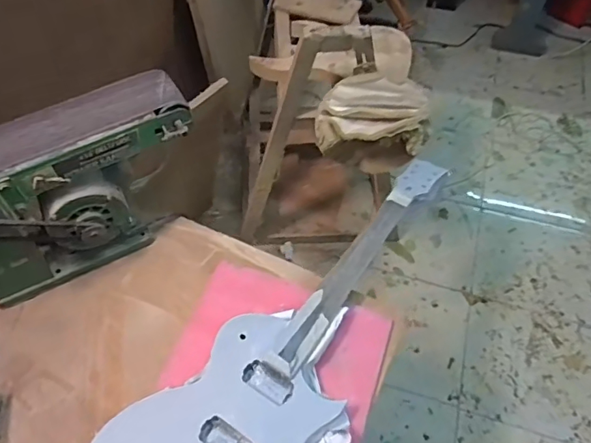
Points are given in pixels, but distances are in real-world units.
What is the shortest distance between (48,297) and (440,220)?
54.88 inches

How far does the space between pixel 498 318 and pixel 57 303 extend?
1.33 m

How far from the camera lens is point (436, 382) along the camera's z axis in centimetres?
149.7

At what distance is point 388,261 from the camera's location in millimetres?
1765

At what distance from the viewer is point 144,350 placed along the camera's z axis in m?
0.82

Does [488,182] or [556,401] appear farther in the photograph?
[488,182]

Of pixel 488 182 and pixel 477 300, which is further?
pixel 488 182

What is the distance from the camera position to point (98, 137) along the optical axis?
0.75m

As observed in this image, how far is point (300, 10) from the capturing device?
1605mm

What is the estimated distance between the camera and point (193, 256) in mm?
930

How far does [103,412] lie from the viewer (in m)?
0.76

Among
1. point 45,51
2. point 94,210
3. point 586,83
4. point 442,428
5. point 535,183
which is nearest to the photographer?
point 94,210

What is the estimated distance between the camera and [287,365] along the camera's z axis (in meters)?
0.74

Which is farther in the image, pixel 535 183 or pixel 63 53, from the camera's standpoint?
pixel 535 183

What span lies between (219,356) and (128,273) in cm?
27.5

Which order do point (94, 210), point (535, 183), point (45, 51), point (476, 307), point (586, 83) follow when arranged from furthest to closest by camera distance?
1. point (586, 83)
2. point (535, 183)
3. point (476, 307)
4. point (45, 51)
5. point (94, 210)

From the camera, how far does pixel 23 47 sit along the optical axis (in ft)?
2.98

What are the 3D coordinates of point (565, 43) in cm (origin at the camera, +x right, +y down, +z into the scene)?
(130.2, -85.6, 239.8)

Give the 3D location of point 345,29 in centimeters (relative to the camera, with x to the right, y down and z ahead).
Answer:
(11.4, -44.3, 112.5)

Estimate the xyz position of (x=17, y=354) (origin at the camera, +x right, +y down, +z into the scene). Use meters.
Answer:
(-0.482, 0.230, 0.819)

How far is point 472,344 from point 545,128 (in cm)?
113.0

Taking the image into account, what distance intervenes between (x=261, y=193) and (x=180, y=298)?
704 millimetres

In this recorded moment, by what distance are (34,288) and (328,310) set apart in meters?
0.54
